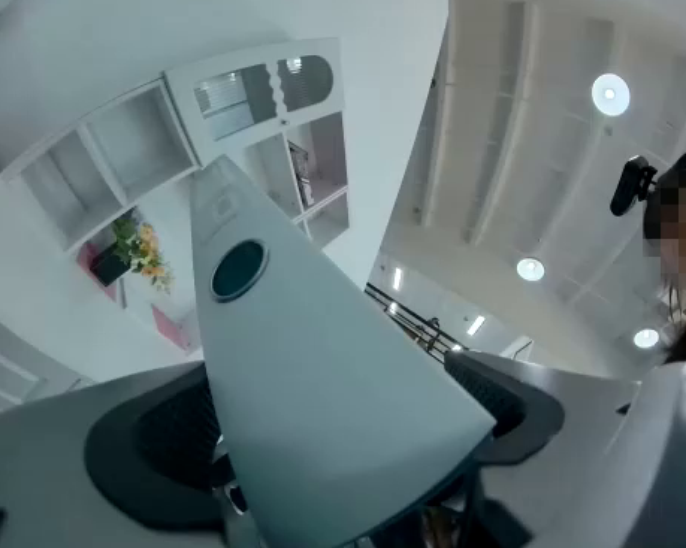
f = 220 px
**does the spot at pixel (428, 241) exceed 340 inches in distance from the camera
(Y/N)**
N.

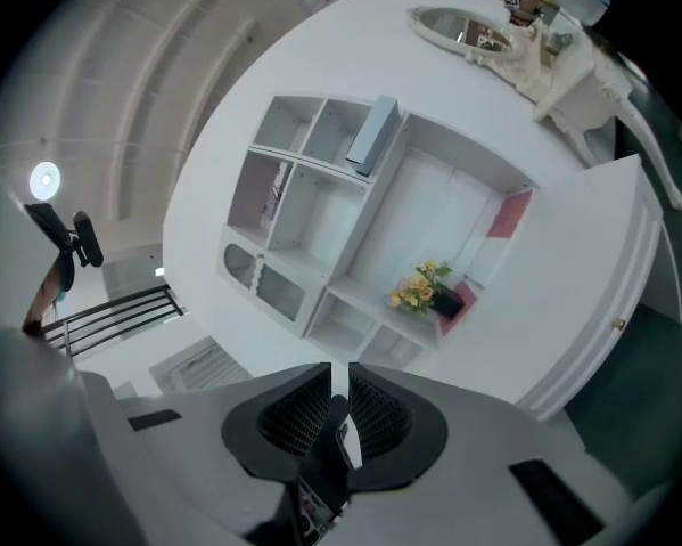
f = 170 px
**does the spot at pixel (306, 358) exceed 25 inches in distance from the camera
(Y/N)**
Y.

